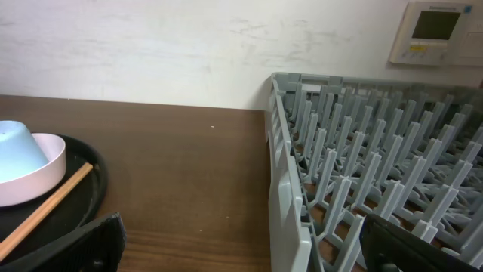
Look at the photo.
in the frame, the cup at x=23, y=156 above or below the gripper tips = above
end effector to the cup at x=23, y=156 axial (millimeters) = 188
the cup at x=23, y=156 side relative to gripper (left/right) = left
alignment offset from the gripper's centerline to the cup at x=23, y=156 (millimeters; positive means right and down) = -269, 77
